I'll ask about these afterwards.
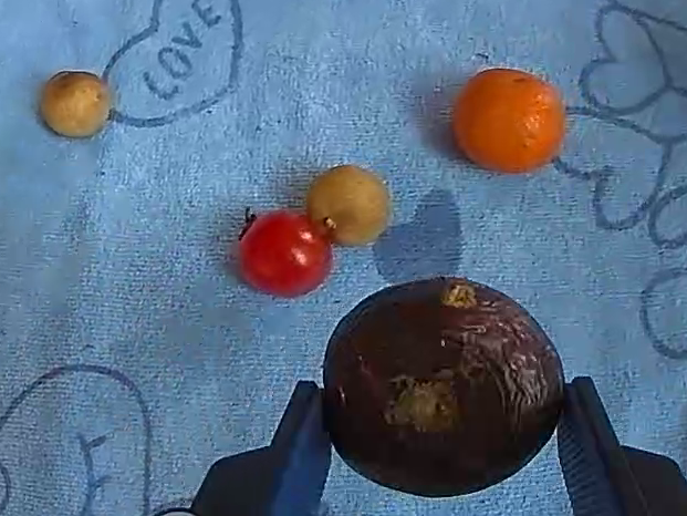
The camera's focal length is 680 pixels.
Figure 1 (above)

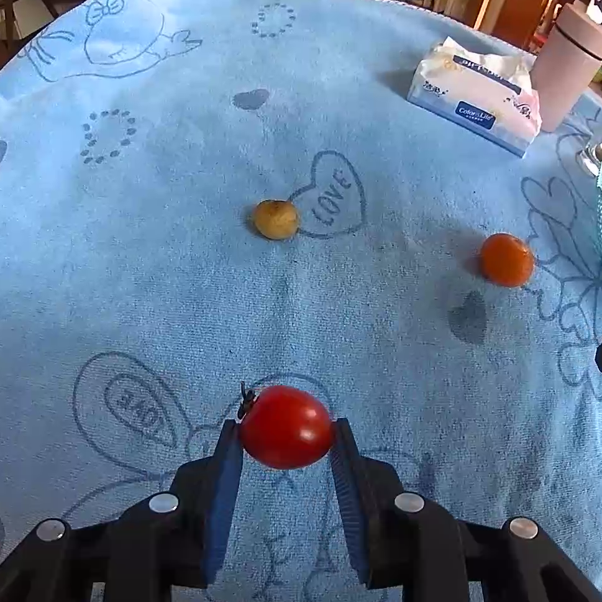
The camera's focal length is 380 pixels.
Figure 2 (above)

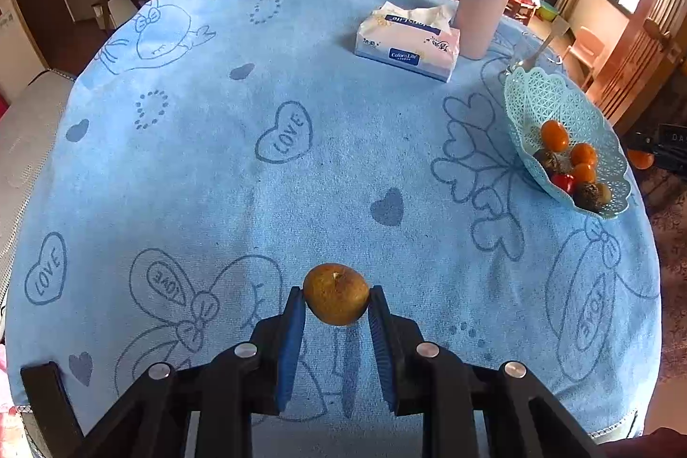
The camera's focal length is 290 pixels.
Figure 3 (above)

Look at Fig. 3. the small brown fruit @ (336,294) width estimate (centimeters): 2.7
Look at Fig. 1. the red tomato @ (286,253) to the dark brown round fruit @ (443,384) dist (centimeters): 10.8
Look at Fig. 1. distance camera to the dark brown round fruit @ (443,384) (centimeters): 10.9
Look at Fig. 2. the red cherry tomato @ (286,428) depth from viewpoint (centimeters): 10.9
